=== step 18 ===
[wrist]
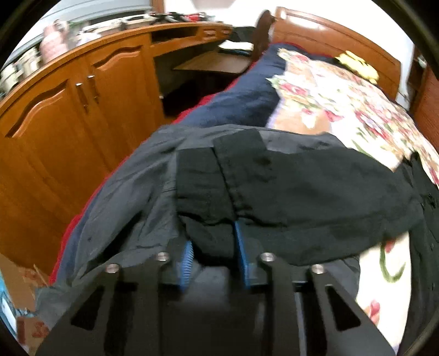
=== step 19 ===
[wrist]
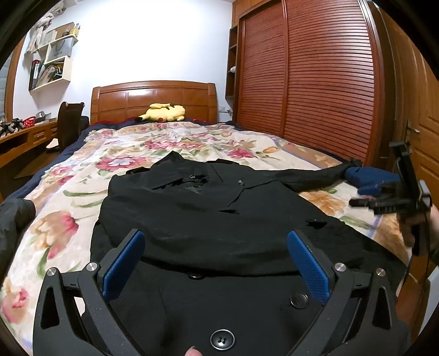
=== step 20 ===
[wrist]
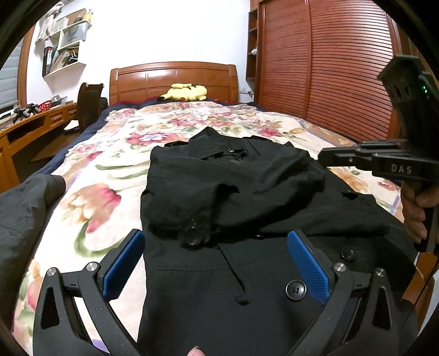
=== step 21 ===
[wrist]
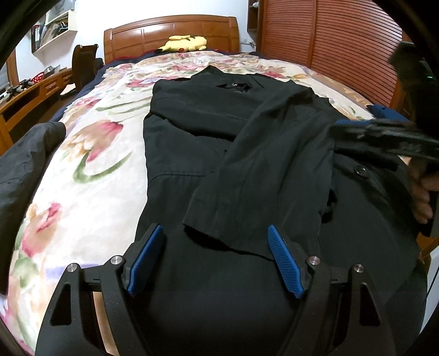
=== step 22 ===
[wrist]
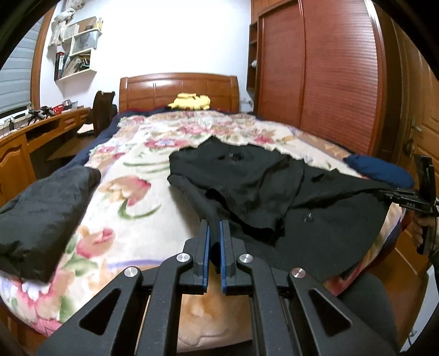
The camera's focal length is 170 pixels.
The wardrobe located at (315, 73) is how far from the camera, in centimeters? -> 87.0
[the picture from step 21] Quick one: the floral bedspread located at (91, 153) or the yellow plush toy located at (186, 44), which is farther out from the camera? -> yellow plush toy
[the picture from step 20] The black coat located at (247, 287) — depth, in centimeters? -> 14.6
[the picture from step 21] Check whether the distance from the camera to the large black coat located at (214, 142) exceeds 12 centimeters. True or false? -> true
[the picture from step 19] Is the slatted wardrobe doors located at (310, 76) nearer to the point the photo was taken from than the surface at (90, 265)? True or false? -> false
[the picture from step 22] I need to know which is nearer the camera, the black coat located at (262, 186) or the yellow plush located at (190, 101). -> black coat
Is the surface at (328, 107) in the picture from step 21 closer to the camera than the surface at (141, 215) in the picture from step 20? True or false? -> false
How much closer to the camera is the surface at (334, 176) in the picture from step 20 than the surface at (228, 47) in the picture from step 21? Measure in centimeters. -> 102.5
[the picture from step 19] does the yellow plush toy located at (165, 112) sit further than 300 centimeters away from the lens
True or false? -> false
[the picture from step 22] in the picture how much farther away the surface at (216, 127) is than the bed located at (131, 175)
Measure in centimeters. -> 62.2
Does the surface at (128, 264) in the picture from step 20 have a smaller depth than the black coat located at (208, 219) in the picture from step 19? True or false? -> true
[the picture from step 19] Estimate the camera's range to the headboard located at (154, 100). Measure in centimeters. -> 150.9
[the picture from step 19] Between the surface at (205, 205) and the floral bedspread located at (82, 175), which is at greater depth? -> floral bedspread located at (82, 175)
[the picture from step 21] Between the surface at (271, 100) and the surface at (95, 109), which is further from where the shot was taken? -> surface at (95, 109)
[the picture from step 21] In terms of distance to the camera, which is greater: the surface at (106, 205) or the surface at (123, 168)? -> surface at (123, 168)
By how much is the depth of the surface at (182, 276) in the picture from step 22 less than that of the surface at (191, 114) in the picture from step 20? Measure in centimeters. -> 100.0
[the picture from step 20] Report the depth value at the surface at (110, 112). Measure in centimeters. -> 114.8
